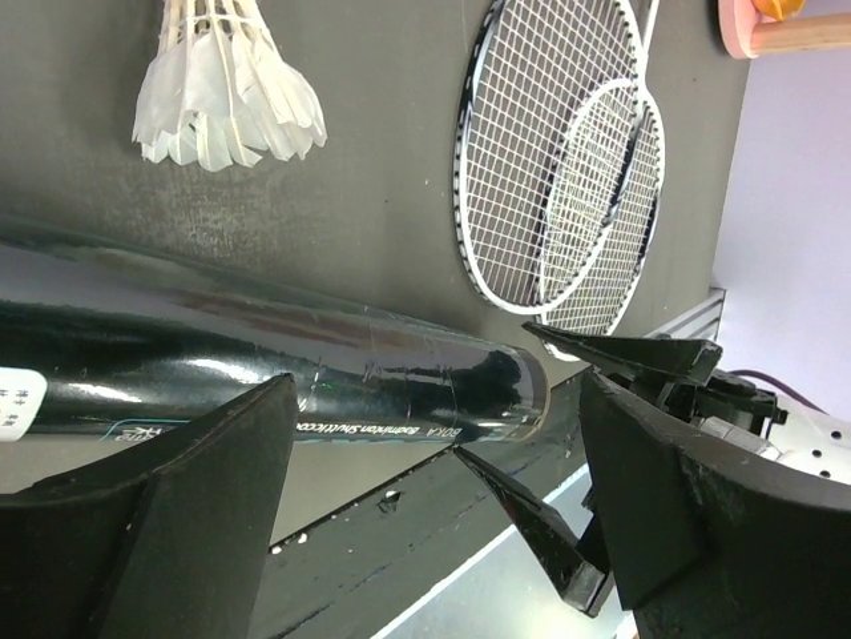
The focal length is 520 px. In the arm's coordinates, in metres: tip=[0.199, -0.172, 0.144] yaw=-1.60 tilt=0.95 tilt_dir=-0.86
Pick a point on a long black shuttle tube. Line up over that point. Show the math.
Long black shuttle tube: pixel (142, 340)
Spot straight below the gripper: (300, 332)
Offset right in the image ≈ -0.055 m
Offset up in the image ≈ 0.012 m
Image right, in the arm's axes = (cos(yaw), sin(yaw)) = (cos(-1.60), sin(-1.60)) = (-0.029, -1.000)
Image up, in the arm's axes = (-sin(yaw), cos(yaw)) = (1.000, -0.029)
Move = offset right * image right + offset up * image up = -0.055 * (-0.029, -1.000) + 0.012 * (1.000, -0.029) = (0.014, 0.055) m
Goal = tip + move = (0.199, -0.172) + (0.014, 0.055) = (0.213, -0.117) m
Distance to move = sqrt(0.014^2 + 0.055^2) = 0.057 m
Lined up before moving (within 0.02 m)? 0.057 >= 0.02, so no
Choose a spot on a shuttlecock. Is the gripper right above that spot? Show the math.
Shuttlecock: pixel (220, 100)
Spot straight below the gripper: (300, 332)
Offset right in the image ≈ -0.018 m
Offset up in the image ≈ 0.082 m
Image right, in the arm's axes = (cos(yaw), sin(yaw)) = (cos(-1.60), sin(-1.60)) = (-0.029, -1.000)
Image up, in the arm's axes = (-sin(yaw), cos(yaw)) = (1.000, -0.029)
Move = offset right * image right + offset up * image up = -0.018 * (-0.029, -1.000) + 0.082 * (1.000, -0.029) = (0.083, 0.016) m
Goal = tip + move = (0.199, -0.172) + (0.083, 0.016) = (0.282, -0.156) m
Distance to move = sqrt(0.083^2 + 0.016^2) = 0.085 m
Lined up (within 0.02 m)? 0.085 >= 0.02, so no
